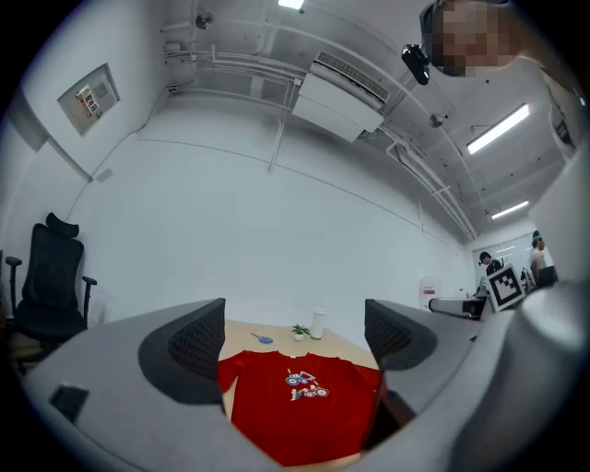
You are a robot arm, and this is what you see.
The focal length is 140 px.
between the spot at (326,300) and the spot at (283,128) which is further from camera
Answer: the spot at (283,128)
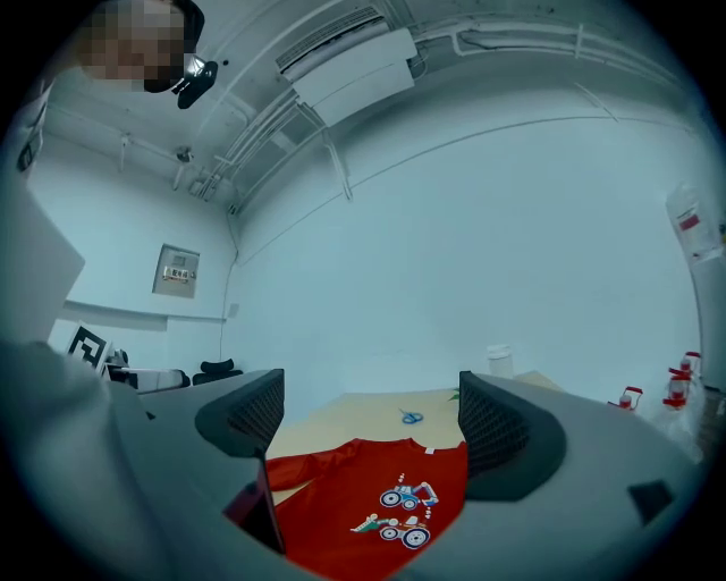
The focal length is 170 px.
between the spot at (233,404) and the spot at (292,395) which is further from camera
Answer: the spot at (292,395)
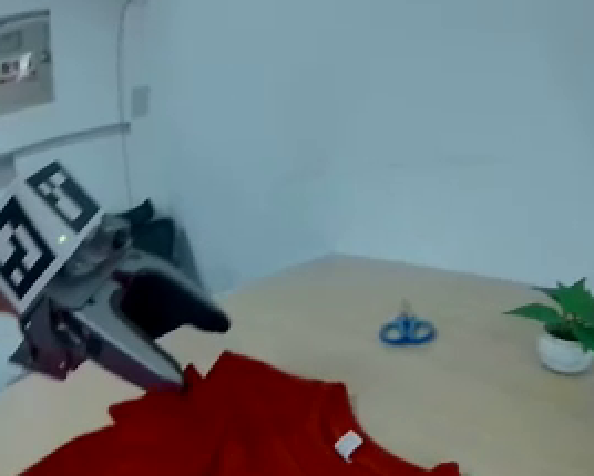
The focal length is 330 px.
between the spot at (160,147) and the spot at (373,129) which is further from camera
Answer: the spot at (160,147)
